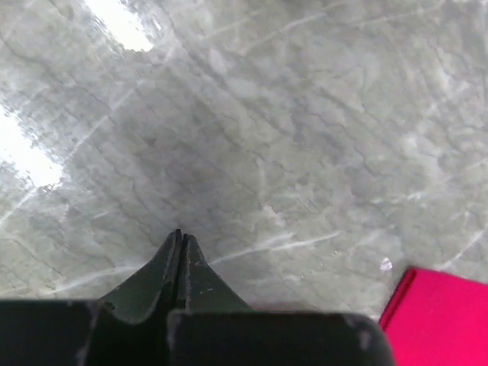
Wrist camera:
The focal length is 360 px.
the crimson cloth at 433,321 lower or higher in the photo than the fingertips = Lower.
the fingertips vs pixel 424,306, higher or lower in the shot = Higher.
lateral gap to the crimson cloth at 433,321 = 133 millimetres right.
